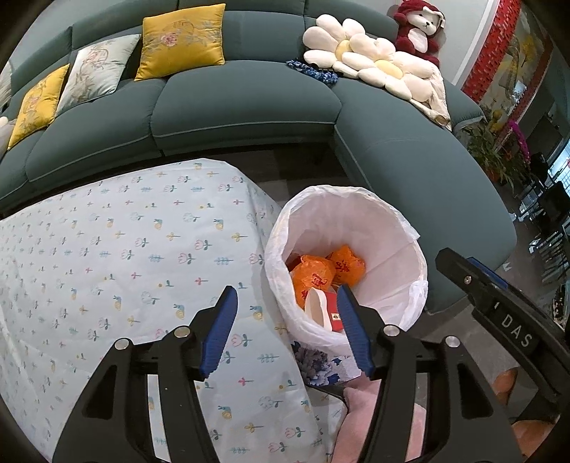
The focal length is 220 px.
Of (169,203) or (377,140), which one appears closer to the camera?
(169,203)

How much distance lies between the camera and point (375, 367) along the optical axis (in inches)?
2.43

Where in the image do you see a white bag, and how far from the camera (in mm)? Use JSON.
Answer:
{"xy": [374, 221], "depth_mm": 383}

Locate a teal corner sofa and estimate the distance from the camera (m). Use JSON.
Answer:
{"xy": [249, 103], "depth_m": 0.648}

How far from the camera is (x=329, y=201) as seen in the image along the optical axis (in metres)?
0.360

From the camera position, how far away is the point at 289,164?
105.4cm

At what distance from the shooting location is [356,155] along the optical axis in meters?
0.670

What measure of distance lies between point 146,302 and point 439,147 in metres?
0.969

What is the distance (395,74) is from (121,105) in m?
1.319

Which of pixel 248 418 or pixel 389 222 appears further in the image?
pixel 389 222

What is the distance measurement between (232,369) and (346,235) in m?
0.330

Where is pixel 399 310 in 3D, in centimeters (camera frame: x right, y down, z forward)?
(17.2, 12.0, 28.4)

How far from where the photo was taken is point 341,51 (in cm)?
88.9

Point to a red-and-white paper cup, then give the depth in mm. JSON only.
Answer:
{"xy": [326, 312], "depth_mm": 350}

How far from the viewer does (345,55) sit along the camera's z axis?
87.3 cm

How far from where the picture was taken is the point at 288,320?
9.52 inches

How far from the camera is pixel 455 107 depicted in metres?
0.827

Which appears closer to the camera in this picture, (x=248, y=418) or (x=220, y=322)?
(x=220, y=322)

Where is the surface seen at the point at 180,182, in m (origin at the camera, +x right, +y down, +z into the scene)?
(-0.182, -0.084, 0.342)

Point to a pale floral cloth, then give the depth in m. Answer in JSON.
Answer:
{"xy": [125, 249], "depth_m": 0.263}

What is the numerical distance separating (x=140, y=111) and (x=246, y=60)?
0.585m
